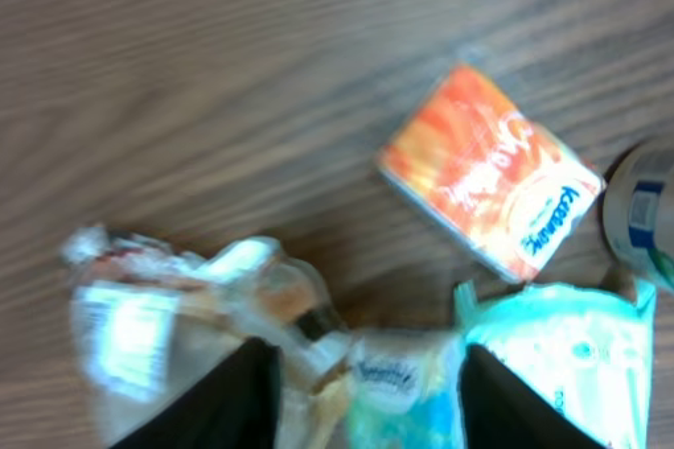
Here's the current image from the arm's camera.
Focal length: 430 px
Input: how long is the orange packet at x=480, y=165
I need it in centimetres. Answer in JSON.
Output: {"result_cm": 7.3}
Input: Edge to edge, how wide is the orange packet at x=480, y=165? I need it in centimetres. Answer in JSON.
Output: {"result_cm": 4.9}
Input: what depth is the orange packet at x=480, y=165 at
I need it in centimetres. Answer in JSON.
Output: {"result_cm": 15.9}
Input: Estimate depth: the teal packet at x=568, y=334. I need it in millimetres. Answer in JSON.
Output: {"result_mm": 170}
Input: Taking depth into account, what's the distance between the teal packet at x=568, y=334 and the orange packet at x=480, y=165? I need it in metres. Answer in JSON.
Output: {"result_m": 0.077}
